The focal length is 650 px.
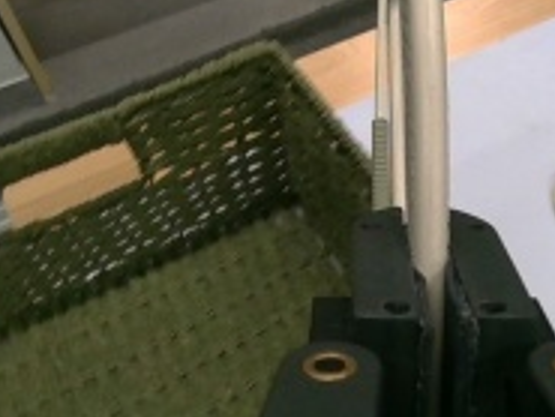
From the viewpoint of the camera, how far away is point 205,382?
35.6 cm

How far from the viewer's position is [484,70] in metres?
0.502

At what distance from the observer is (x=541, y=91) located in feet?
1.573

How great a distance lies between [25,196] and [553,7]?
1.559 feet

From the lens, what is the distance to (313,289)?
1.254ft

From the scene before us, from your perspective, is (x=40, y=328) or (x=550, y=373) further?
(x=40, y=328)

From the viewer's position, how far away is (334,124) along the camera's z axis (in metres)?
0.307

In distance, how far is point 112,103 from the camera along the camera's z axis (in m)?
1.503

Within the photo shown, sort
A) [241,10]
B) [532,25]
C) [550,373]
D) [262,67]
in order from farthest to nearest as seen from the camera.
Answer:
[241,10] → [532,25] → [262,67] → [550,373]

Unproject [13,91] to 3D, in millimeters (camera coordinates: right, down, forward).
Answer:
(-562, -251, 1479)

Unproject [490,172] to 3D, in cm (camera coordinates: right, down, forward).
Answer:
(14.6, -2.5, 43.4)

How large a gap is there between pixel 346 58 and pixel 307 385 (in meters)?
0.519

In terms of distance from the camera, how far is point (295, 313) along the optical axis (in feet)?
1.228

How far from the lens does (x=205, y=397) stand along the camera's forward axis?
0.350 metres

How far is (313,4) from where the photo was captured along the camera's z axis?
5.476ft

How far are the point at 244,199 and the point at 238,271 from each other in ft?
0.155

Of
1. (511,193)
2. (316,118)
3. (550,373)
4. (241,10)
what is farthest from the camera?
(241,10)

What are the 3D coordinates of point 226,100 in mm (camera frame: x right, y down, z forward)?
(-26, -58, 360)

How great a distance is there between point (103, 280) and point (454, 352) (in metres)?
0.346

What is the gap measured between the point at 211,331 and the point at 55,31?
151.8cm

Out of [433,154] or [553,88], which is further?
[553,88]

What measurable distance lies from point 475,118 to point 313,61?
0.159m

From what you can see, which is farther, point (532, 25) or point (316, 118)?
point (532, 25)
